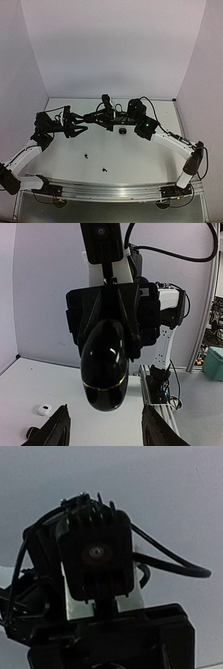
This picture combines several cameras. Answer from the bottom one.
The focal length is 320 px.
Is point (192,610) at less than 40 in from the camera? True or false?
true
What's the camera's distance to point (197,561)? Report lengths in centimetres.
Depth: 60.4 cm.
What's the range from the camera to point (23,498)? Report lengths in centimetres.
That's 55.8 cm.
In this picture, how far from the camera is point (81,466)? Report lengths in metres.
About 0.538 m from the camera.
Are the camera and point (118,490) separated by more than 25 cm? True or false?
true
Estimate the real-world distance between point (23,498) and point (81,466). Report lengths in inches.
4.6 in
